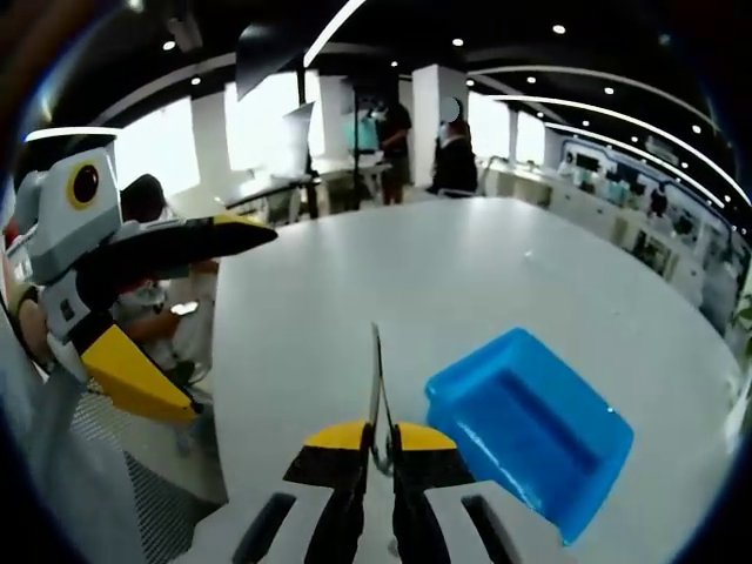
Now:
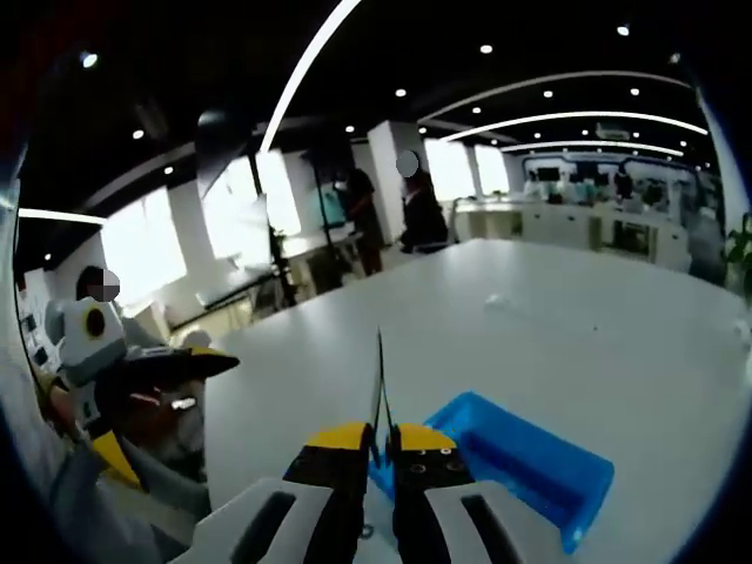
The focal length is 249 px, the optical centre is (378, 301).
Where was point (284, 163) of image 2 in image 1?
[320, 85]
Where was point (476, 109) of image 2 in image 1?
[531, 79]
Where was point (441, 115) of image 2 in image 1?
[493, 74]
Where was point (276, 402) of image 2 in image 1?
[300, 308]
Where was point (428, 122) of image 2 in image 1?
[478, 77]
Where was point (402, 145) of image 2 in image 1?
[446, 91]
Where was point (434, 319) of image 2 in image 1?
[469, 256]
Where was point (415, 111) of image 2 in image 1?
[467, 62]
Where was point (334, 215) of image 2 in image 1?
[366, 142]
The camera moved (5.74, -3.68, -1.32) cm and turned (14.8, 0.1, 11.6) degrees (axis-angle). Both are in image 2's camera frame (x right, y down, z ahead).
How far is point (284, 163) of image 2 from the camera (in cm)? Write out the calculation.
Same point in image 1: (320, 85)
Lens distortion: too large to triangulate
Estimated depth ≈ 341.0 cm
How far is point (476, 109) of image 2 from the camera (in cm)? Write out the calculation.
Same point in image 1: (531, 79)
Lens distortion: too large to triangulate
Estimated depth ≈ 316.9 cm
